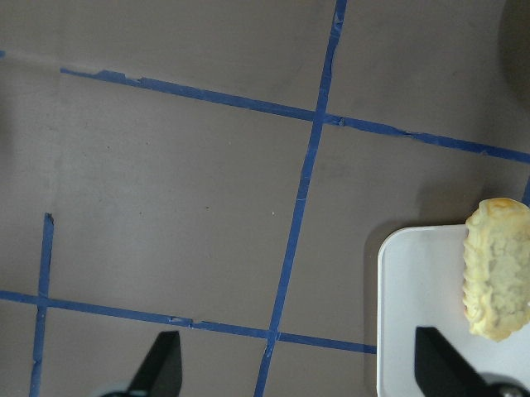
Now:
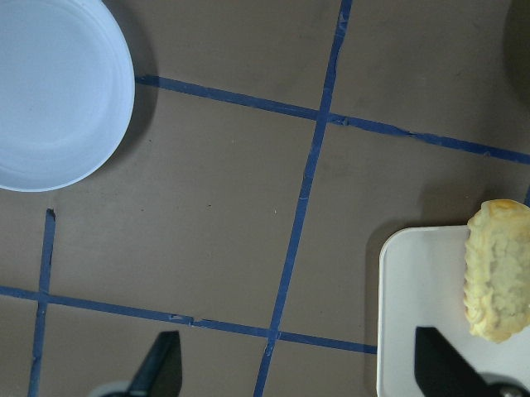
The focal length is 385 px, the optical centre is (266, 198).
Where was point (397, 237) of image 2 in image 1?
[395, 237]
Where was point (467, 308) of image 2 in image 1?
[466, 308]
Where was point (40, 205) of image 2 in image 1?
[39, 209]
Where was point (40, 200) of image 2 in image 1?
[38, 204]
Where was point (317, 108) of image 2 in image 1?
[313, 109]
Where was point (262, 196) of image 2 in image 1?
[259, 197]
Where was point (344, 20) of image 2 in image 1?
[339, 20]
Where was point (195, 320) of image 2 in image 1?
[195, 322]
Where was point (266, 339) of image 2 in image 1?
[265, 340]
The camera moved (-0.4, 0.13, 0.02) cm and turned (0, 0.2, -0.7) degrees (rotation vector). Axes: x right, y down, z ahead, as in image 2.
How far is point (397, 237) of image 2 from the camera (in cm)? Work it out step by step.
Match in image 1: (395, 237)
Lens distortion: small
Corrected for the turn = (395, 237) rotated by (0, -0.2, 0.7) degrees = (393, 239)
Disparity in x = 393 - 397 = -4 px, too small to triangulate
Depth: about 40.3 cm
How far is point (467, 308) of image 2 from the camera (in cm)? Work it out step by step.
Match in image 1: (466, 308)
Lens distortion: small
Corrected for the turn = (466, 308) rotated by (0, -0.2, 0.7) degrees = (463, 310)
Disparity in x = 463 - 467 = -4 px, too small to triangulate
Depth: about 40.1 cm
